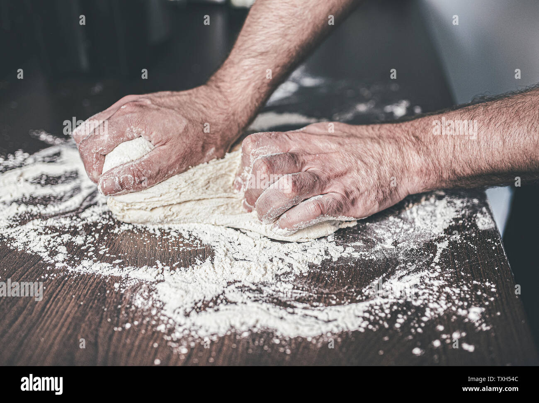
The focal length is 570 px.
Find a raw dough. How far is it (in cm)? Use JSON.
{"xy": [197, 197], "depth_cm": 54.1}
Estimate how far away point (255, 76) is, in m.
0.61
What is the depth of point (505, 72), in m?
0.68
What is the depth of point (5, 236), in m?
0.51
